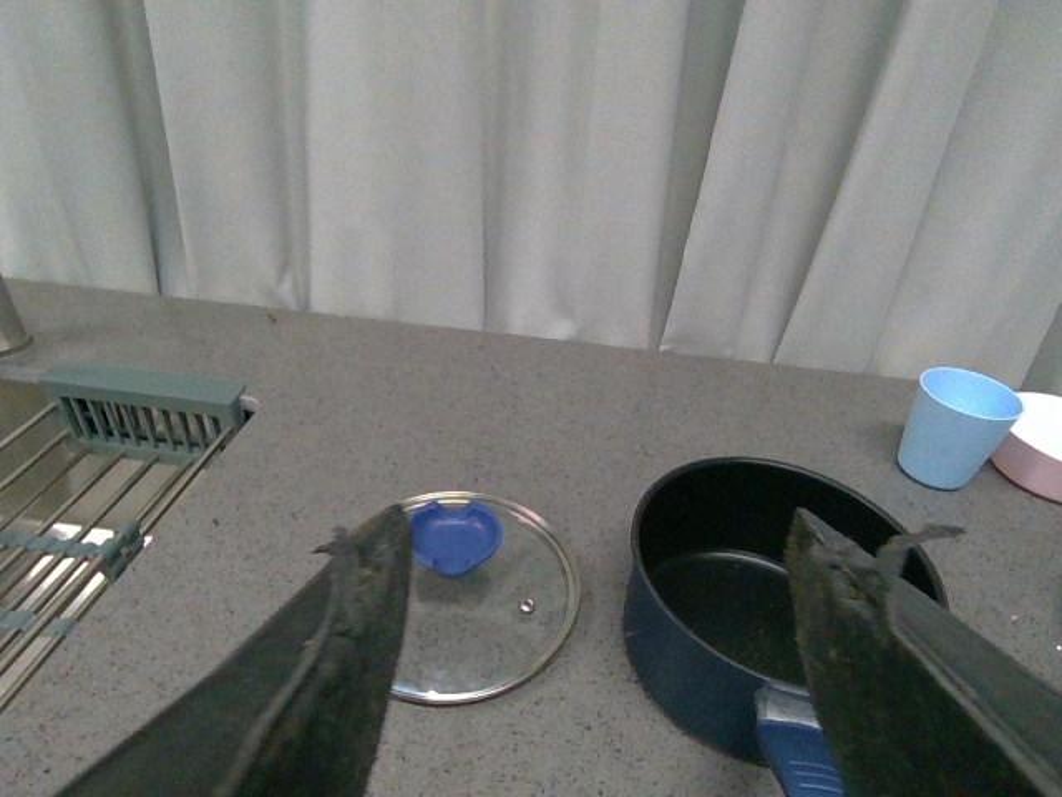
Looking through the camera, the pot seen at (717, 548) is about 0.47 m away.
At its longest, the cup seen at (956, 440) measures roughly 0.10 m.
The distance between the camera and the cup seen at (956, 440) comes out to 0.53 m.
